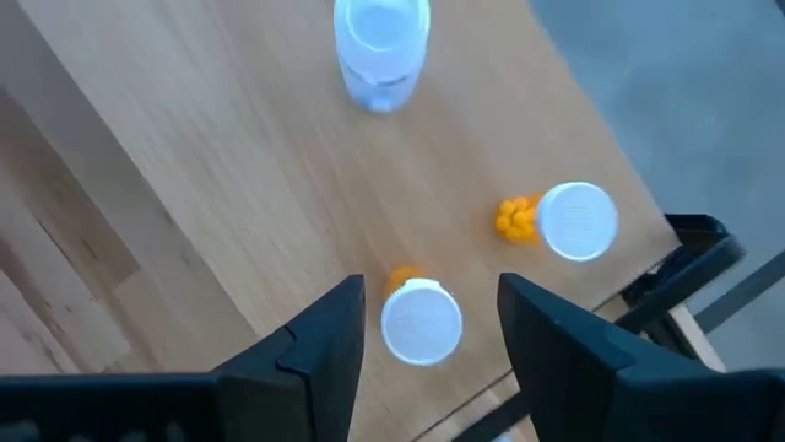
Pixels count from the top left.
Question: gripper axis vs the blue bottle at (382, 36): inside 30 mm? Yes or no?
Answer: No

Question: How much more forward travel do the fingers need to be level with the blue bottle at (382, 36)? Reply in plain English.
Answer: Around 44 mm to go.

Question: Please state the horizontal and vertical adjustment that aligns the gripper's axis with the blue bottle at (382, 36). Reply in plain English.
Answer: Go 17 mm to the left and 67 mm up.

